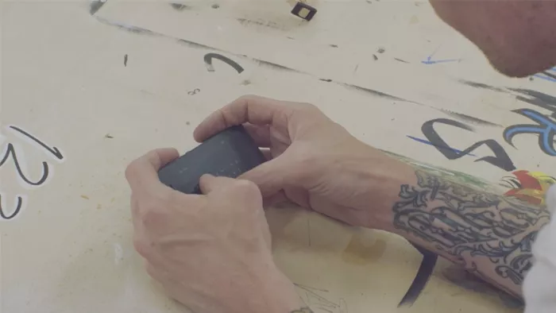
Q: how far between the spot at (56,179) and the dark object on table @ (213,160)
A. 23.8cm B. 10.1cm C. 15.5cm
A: C
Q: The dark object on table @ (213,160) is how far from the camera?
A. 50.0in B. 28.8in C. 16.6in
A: B
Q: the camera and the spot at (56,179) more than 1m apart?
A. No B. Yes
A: A
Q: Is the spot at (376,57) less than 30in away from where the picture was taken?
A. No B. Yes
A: A
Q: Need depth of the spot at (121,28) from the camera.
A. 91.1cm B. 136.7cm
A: A
